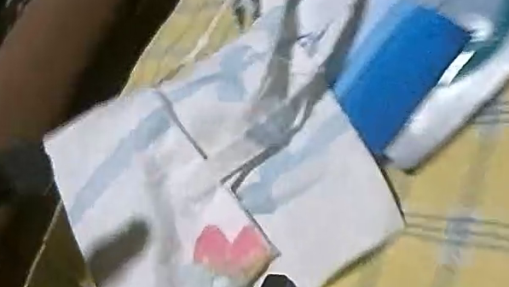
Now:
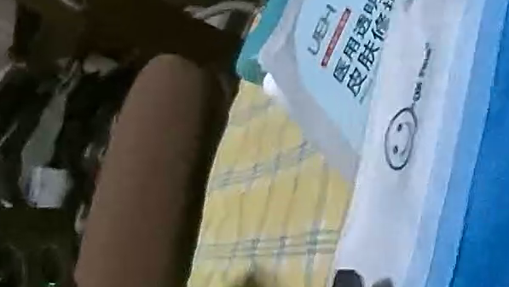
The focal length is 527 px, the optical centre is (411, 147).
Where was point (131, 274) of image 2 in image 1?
[15, 125]
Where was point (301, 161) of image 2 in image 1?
hidden
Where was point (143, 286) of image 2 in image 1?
[22, 139]
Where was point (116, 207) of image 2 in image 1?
[20, 59]
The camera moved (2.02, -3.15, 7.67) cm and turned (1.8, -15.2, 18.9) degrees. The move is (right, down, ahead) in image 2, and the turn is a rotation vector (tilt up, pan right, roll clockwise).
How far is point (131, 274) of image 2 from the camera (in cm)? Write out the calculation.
Same point in image 1: (15, 125)
Lens distortion: too large to triangulate
Depth ~ 66.3 cm
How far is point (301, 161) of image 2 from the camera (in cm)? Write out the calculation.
Same point in image 1: hidden, so can't triangulate
Depth ~ 24.6 cm
